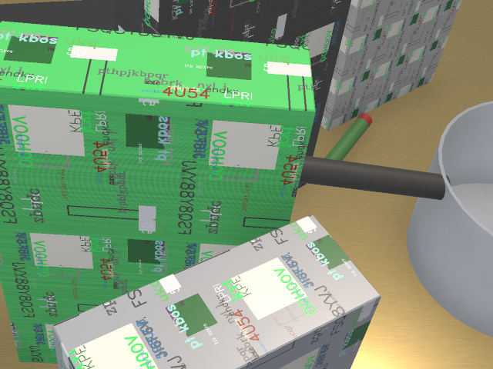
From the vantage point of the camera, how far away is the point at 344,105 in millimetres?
803

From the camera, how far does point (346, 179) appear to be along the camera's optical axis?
0.59 m

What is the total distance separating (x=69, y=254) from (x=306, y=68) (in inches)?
7.84

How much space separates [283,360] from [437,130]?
0.51 m

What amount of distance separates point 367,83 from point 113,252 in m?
0.41

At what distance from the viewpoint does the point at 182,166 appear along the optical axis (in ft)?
1.41

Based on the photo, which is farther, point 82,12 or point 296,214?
point 82,12

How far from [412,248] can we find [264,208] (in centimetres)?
28.7

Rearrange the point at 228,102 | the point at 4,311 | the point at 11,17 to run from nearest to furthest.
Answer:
the point at 228,102 < the point at 4,311 < the point at 11,17

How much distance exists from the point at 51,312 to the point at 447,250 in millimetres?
329

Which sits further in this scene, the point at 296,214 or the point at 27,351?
the point at 296,214

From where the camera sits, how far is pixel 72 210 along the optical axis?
45.7cm

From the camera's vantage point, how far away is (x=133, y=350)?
36.8cm

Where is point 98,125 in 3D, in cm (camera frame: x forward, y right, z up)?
(40.5, -8.0, 3.2)

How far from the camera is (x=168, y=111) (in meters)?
0.40

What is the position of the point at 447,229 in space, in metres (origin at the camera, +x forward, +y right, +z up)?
(0.627, 0.169, -0.038)

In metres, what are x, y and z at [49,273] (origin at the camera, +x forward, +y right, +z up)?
(0.505, -0.133, -0.060)

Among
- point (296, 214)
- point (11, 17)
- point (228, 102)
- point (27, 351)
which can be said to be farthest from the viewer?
point (11, 17)

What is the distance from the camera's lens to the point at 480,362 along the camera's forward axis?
639 millimetres

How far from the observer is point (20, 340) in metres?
0.57

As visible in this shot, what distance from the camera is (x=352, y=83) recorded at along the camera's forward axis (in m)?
0.78

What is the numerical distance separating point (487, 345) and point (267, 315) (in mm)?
337
